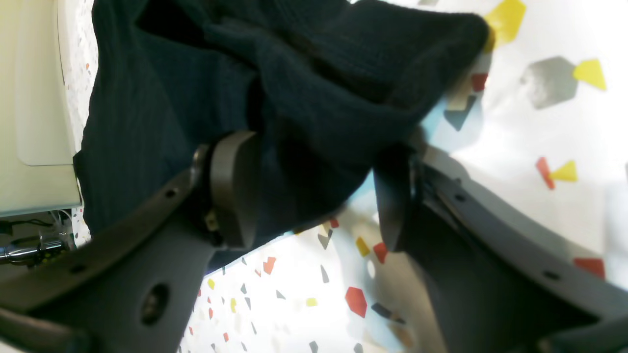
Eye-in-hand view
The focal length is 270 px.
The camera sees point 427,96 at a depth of 8 cm.
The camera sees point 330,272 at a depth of 13 cm.
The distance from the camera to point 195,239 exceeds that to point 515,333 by 3 cm.
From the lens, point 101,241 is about 6 cm away.
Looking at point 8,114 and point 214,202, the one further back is point 8,114.
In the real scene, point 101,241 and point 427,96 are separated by 9 cm, point to point.
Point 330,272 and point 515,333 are 9 cm apart.
